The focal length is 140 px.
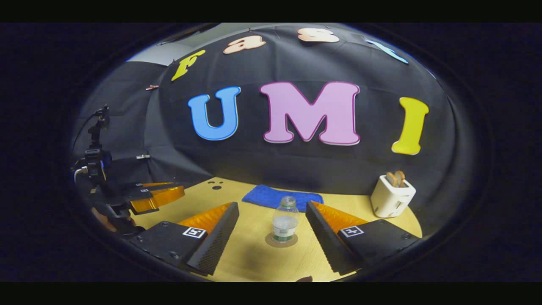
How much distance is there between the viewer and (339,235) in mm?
75

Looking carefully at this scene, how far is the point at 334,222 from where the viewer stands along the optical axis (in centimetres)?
9.7

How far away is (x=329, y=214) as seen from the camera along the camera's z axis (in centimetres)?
11.1

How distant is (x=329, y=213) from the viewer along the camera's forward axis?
11.3 cm

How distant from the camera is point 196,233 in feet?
0.241

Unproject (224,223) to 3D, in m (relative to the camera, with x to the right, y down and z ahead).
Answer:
(-0.035, 0.053, 0.100)

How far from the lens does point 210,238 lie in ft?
0.245

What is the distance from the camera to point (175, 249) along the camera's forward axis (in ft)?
0.166

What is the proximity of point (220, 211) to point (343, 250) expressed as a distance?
112mm

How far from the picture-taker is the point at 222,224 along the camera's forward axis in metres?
0.097

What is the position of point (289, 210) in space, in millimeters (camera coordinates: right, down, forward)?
(56, 127, 331)

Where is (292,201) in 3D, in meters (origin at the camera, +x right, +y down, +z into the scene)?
(0.062, 0.100, 0.335)

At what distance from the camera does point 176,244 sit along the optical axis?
0.184 feet

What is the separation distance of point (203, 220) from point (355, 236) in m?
0.117
